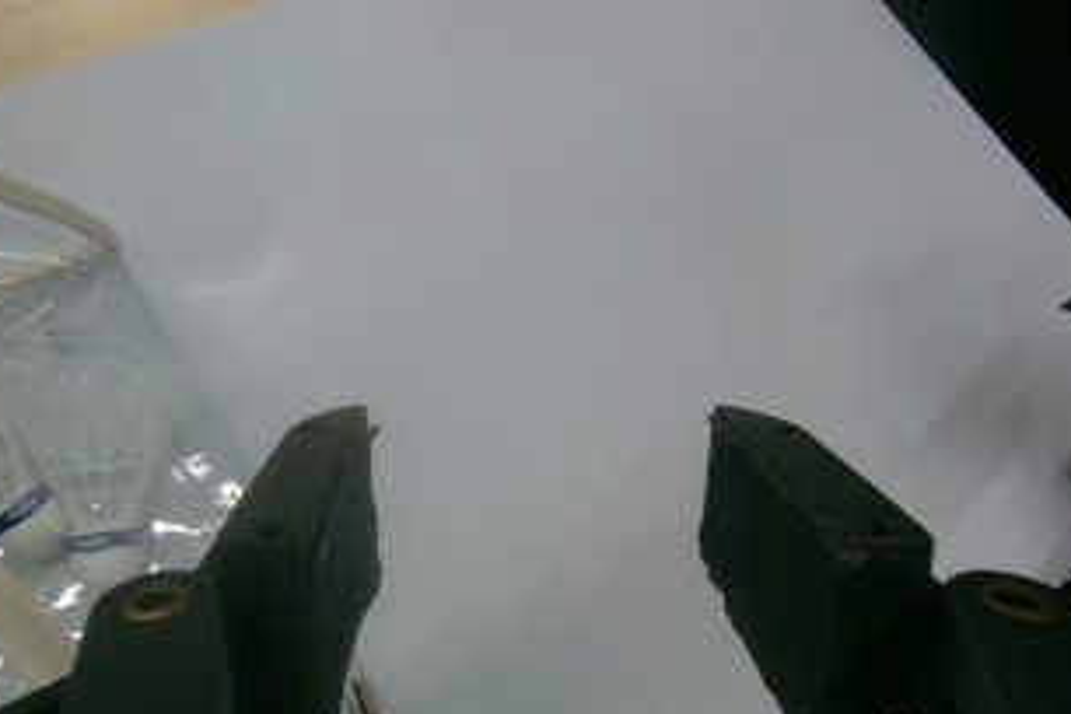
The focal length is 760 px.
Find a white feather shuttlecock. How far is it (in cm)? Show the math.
Pixel: (92, 411)
Edge pixels: (75, 367), (145, 543)
Span in the image = sqrt((145 - 75)^2 + (543 - 367)^2) = 189 px
True span ≈ 8.1 cm
Depth = focal length * true span / span in the image = 760 * 8.1 / 189 = 32.6 cm
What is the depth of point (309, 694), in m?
0.07
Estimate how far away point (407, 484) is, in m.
0.34
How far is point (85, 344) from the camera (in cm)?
31.9
